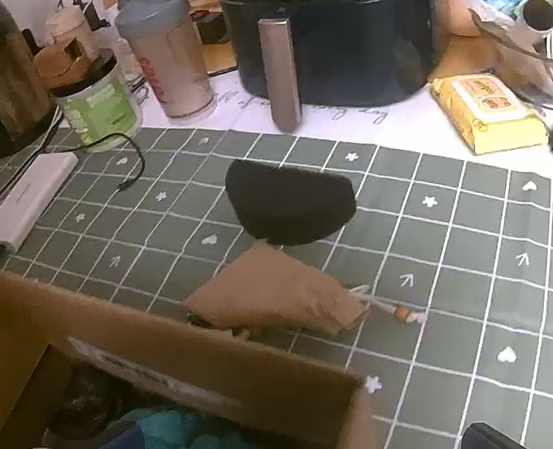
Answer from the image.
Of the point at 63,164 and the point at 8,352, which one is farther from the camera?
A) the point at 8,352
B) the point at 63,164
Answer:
B
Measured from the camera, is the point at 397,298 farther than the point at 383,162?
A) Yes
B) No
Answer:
B
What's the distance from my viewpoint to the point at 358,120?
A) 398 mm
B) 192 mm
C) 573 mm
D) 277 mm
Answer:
C
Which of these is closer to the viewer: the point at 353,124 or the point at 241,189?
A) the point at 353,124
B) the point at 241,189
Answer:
B
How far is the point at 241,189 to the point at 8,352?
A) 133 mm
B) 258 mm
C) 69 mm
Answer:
B
